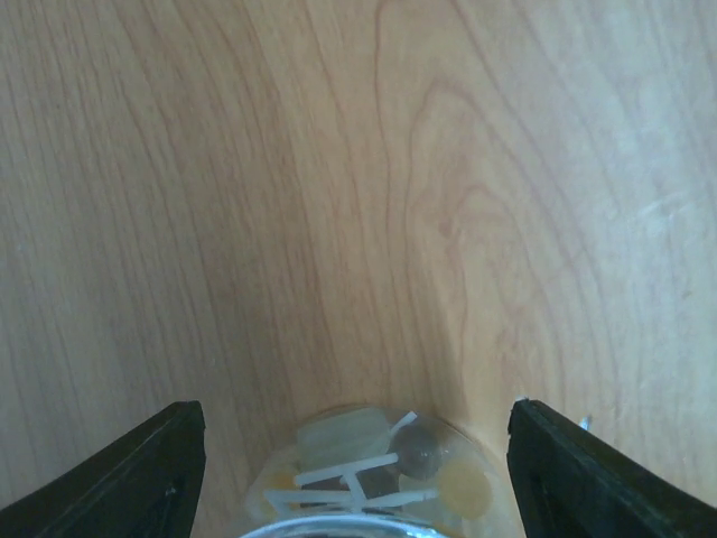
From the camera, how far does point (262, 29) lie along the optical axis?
0.399ft

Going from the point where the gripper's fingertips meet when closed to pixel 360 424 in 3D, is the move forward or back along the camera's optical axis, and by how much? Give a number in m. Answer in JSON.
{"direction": "forward", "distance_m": 0.036}

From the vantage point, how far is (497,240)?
0.390 feet

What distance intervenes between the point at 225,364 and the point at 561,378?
0.327 ft

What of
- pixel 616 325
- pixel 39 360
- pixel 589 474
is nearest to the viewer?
pixel 589 474

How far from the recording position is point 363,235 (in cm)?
12.5

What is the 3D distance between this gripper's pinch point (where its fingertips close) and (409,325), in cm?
3.9

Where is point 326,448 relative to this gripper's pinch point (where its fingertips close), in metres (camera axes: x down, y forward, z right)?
(0.020, 0.038, -0.009)

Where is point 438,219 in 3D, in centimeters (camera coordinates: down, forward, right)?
(-1.4, 12.1, 2.3)

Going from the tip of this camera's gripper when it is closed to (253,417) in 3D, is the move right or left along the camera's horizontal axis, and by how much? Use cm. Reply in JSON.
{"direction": "left", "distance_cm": 3.3}

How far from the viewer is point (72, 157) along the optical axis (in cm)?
13.7

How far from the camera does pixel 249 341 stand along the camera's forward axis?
0.444ft

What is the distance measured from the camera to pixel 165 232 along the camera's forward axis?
135 millimetres

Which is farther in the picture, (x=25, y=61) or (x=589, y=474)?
(x=25, y=61)

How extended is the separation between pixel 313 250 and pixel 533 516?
0.274 ft

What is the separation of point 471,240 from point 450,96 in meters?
0.039

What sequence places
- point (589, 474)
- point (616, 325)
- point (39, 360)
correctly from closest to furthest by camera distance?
point (589, 474)
point (616, 325)
point (39, 360)

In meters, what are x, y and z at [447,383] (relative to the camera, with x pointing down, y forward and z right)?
(0.033, 0.127, 0.027)

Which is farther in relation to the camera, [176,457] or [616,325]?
[616,325]

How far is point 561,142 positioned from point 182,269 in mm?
115

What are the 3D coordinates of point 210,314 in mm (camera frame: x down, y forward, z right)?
(13, 136, -45)

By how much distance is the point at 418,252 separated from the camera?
123mm

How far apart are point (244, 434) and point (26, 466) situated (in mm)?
87

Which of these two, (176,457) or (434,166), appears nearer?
(176,457)

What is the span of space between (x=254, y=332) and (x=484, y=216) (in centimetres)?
7.6

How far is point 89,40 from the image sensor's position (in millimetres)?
131

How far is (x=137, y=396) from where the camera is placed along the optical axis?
0.145 m
